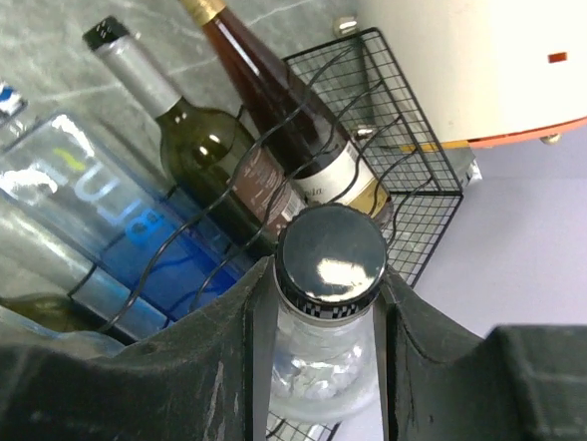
Input: From where this photo was taken, how far away is the shiny cap at (331, 260) (cm)? No need to be exact.
Output: 11 centimetres
Input: How far off is point (232, 184) from whoever took this picture (cm)? No need to be exact.
Output: 35 centimetres
Input: Distance of point (315, 341) relative to the shiny cap at (331, 260) (cm)? No need to be exact.
Output: 4 centimetres
